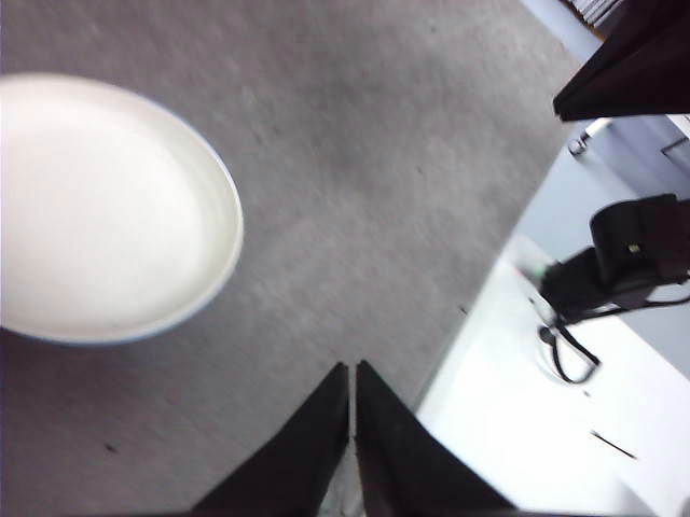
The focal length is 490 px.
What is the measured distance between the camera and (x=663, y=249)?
415 mm

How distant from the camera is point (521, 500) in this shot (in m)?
0.413

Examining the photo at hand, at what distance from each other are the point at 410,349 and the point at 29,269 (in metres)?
0.289

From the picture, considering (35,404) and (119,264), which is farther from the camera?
(119,264)

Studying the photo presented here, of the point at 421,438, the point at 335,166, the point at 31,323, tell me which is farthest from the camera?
the point at 335,166

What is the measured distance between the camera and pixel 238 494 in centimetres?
7.0

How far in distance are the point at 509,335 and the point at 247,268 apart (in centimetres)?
27.1

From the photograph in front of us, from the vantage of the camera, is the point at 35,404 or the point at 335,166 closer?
the point at 35,404

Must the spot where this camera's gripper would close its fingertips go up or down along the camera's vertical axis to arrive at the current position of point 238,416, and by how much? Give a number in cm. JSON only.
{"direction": "down", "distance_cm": 7.9}

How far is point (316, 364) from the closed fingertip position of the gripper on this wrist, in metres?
0.267

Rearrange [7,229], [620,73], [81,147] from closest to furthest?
[620,73] < [7,229] < [81,147]

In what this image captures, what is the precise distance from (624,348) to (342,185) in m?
0.378

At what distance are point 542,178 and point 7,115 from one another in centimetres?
58.0

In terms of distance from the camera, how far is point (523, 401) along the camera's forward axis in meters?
0.462

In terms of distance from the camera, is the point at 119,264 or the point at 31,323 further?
the point at 119,264

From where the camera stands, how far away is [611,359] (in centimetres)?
54.6

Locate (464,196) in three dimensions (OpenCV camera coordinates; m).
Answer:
(0.127, -0.072, 0.559)

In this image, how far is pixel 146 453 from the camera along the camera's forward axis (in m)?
0.304

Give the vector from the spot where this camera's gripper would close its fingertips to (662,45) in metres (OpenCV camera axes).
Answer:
(0.146, -0.131, 0.110)

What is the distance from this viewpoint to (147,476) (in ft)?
0.980

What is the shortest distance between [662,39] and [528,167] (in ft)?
1.378

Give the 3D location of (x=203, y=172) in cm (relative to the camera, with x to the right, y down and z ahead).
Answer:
(-12.2, -7.0, 39.9)

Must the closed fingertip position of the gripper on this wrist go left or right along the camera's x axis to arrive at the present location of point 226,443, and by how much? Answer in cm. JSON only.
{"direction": "left", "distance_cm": 8.5}

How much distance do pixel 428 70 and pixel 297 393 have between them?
18.14 inches

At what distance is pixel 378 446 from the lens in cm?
8.4

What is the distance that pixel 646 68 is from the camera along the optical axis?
0.788 ft

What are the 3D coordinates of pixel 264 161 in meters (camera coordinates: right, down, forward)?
(-0.081, -0.090, 0.446)
